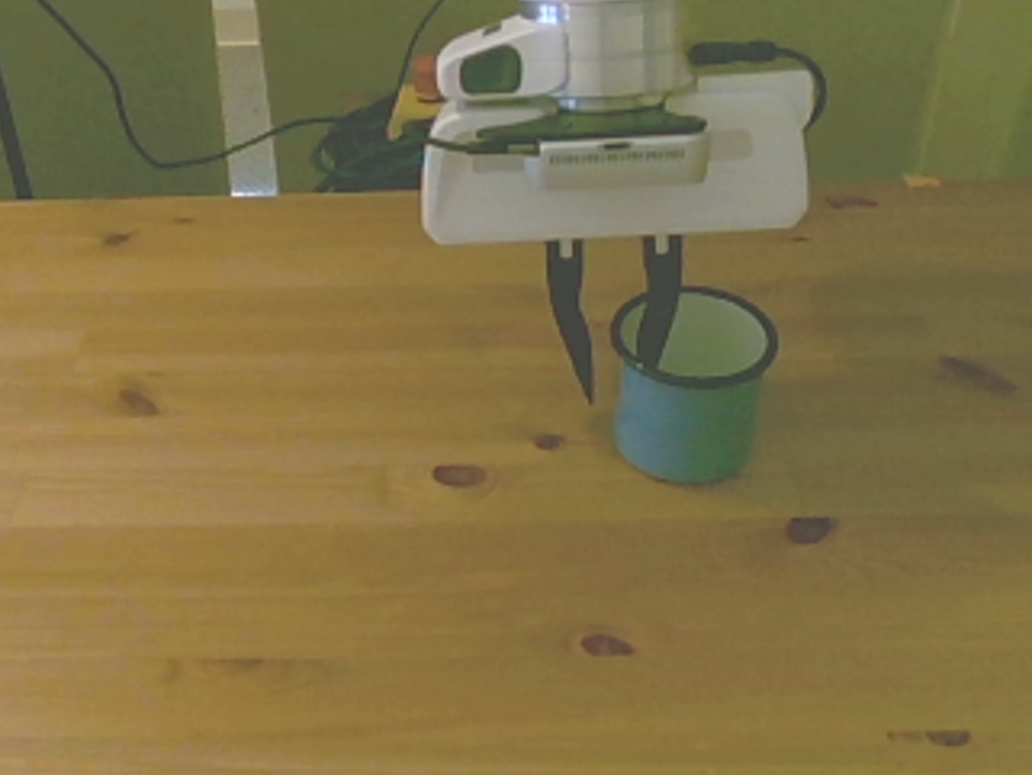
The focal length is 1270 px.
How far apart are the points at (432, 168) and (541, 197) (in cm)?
5.9
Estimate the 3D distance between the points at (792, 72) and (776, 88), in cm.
1.4
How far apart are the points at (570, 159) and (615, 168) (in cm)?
2.3
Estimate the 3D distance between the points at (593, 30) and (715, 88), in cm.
7.7
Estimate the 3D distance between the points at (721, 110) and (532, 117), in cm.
9.5
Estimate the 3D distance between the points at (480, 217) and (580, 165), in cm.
5.8
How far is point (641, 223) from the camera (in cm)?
66.1
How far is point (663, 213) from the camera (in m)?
0.657
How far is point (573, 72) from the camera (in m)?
0.614
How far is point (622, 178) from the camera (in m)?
0.653
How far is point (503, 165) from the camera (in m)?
0.657
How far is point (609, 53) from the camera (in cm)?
60.6
